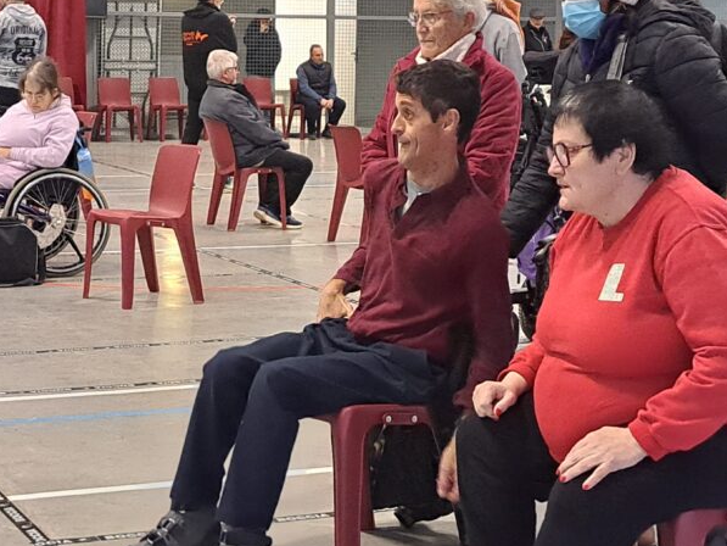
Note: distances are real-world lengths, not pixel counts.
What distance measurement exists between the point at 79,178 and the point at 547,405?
5.40 m

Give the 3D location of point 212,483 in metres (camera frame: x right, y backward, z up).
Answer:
(-0.35, -3.49, -0.48)

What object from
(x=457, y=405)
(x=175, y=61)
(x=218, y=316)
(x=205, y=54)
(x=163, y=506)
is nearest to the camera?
(x=457, y=405)

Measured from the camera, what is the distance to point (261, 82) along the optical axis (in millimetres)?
19617

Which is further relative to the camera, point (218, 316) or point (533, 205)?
point (218, 316)

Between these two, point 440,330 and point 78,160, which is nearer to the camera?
point 440,330

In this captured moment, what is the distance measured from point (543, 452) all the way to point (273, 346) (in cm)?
92

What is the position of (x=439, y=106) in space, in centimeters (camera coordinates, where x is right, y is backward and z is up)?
(17, -340, 37)

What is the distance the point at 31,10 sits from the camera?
10.6 metres

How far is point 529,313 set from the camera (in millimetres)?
4936

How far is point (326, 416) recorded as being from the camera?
133 inches

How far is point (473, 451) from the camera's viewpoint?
284 cm

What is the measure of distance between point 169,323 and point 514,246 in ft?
11.4

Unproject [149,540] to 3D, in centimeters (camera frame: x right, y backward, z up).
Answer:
(-50, -352, -62)

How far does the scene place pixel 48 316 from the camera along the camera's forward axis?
22.6 ft

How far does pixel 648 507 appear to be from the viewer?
2574 millimetres

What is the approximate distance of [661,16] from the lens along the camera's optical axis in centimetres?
362

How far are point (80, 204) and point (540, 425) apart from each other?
18.4 feet

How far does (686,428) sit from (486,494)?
0.44 metres

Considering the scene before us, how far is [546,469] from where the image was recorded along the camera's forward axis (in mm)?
2788

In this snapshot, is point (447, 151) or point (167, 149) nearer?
point (447, 151)

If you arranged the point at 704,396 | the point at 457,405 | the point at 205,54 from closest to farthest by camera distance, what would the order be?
the point at 704,396 → the point at 457,405 → the point at 205,54

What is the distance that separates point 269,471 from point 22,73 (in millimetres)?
7961
